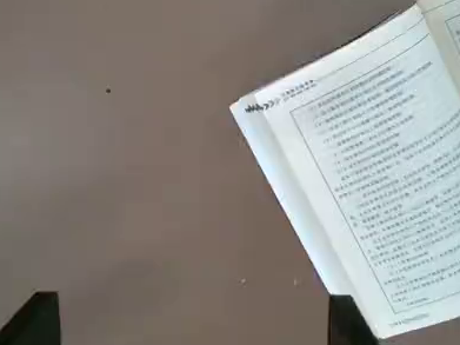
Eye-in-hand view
What planar nudge makes the fingers point straight at the book located at [426, 154]?
(A) right 158 millimetres, then up 26 millimetres (B) right 158 millimetres, then down 26 millimetres (C) left 158 millimetres, then down 26 millimetres (D) left 158 millimetres, then up 26 millimetres
A
Given the gripper's current pointing direction, how far ahead of the fingertips is the book located at [426, 154]?
(A) 307 millimetres (B) 189 millimetres
B
